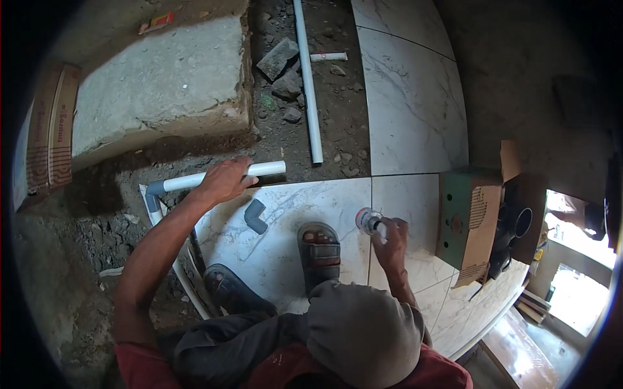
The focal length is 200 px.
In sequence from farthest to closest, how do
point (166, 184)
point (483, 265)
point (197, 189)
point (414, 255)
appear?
point (414, 255) > point (483, 265) > point (166, 184) > point (197, 189)

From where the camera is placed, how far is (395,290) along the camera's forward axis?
1.297ft

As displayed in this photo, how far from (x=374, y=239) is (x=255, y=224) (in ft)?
0.941

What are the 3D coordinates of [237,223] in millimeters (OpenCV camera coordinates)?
(-207, 55, 491)

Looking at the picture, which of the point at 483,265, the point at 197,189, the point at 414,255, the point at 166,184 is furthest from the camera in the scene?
the point at 414,255

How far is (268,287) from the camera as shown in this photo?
55.4 centimetres

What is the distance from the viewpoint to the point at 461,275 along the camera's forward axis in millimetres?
439

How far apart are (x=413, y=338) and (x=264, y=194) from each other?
44.2 centimetres

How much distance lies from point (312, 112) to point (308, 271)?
0.420 m

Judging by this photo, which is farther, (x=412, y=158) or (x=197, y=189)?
(x=412, y=158)

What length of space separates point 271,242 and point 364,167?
1.099ft

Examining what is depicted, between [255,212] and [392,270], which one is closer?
[392,270]

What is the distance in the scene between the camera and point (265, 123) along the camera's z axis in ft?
1.683

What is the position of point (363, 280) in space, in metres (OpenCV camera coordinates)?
(0.157, 0.263, 0.627)

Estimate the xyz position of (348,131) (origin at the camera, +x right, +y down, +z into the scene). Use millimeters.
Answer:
(89, -201, 535)

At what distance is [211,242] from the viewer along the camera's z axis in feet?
1.592

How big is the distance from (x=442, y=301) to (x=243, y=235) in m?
1.069

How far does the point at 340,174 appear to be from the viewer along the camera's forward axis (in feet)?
1.824

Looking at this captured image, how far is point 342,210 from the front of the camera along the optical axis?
55.2 centimetres

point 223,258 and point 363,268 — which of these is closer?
point 223,258

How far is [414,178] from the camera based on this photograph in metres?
0.598

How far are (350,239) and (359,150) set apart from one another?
0.264 meters

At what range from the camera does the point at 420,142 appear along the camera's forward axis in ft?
1.880
